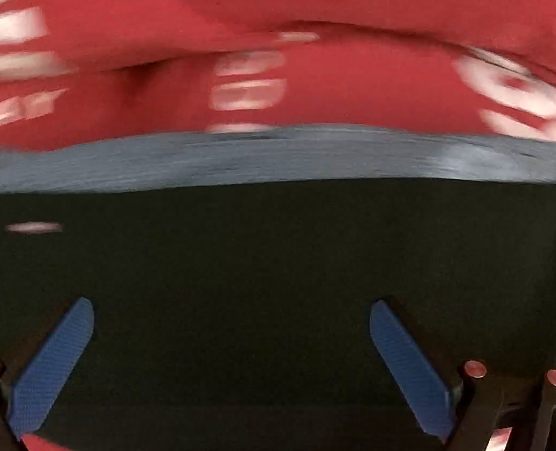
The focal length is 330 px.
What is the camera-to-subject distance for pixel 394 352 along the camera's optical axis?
0.305 feet

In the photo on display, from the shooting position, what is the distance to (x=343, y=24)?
0.188m

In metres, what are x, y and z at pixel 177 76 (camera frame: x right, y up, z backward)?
(-0.070, 0.106, -0.212)

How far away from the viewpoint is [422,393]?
75 mm

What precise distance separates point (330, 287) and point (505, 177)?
0.155 m

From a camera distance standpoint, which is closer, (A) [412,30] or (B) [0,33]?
(B) [0,33]

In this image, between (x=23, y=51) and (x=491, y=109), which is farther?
(x=491, y=109)

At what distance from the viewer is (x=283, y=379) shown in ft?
0.516

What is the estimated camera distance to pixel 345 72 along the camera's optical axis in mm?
213

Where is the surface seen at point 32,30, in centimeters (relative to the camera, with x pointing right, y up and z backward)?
(-13.4, 10.8, -12.3)

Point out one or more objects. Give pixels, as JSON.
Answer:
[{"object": "grey-blue band", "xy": [280, 156]}]

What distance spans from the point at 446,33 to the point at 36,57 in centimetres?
27.0

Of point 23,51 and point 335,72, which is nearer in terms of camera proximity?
point 23,51

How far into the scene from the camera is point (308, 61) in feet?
0.700

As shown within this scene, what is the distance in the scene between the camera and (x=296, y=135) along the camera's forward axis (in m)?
0.198

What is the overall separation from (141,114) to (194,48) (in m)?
0.062

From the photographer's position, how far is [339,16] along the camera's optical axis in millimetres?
176

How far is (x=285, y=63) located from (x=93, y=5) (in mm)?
133
